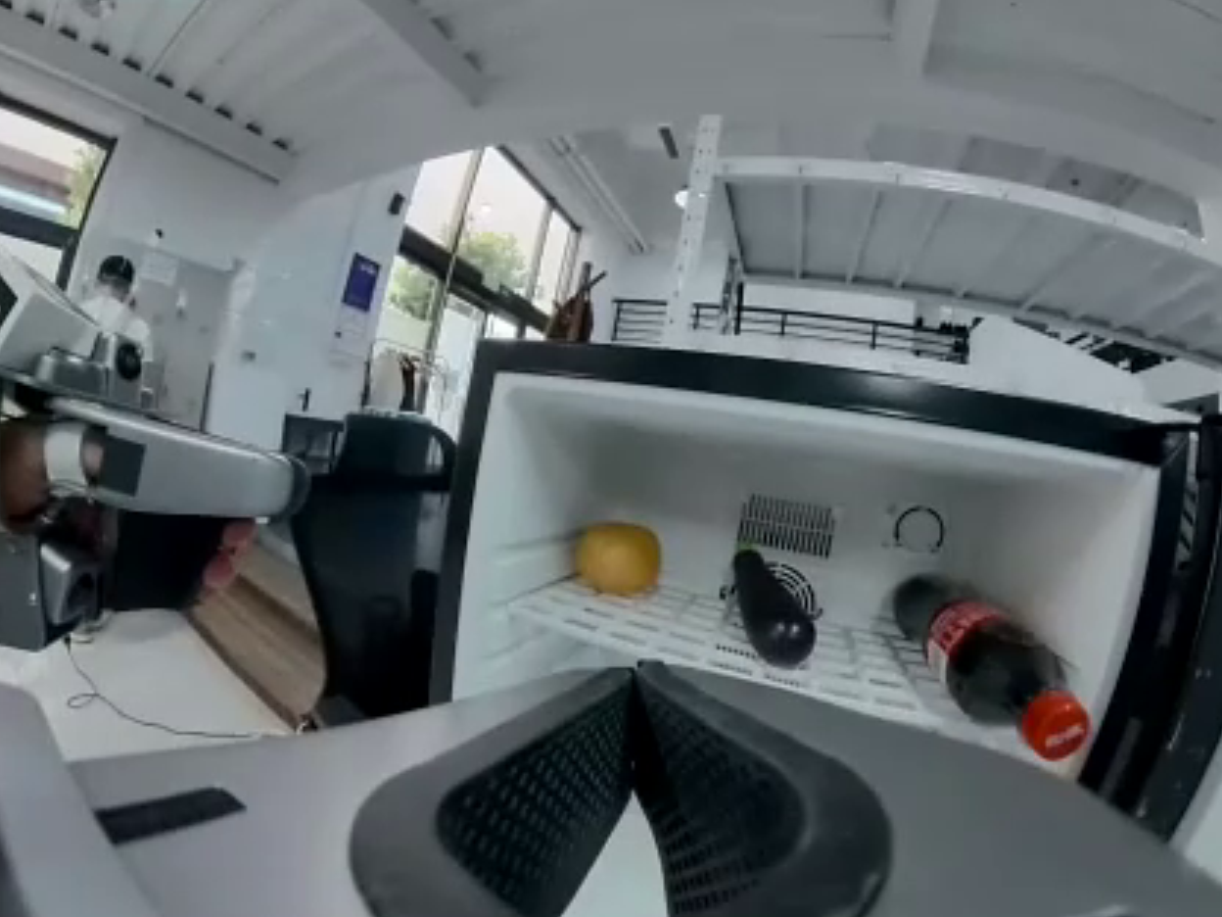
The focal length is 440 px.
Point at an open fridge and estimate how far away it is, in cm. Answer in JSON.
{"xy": [812, 398], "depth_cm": 20.7}
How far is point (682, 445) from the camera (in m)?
0.434
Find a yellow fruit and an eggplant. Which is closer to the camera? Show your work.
Yellow fruit: at (621, 554), depth ≈ 33.9 cm
Eggplant: at (771, 603), depth ≈ 27.7 cm
Compare the depths: 27.7 < 33.9
Answer: eggplant
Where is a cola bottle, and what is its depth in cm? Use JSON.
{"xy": [985, 659], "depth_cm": 18.8}
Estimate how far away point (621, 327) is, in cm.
710.7
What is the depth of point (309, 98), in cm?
180.0
